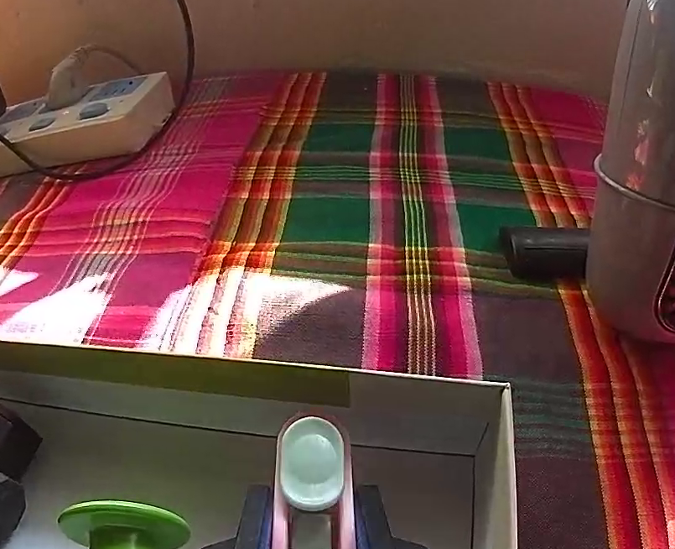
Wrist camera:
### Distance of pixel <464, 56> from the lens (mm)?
Roughly 347mm from the viewpoint.

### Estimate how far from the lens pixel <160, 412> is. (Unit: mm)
Depth: 140mm.

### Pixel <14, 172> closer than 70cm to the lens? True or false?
true

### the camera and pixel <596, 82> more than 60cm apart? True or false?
false

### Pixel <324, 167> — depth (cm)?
That's 25.9cm.

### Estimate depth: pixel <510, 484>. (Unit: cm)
The camera is 9.4cm from pixel <510, 484>.

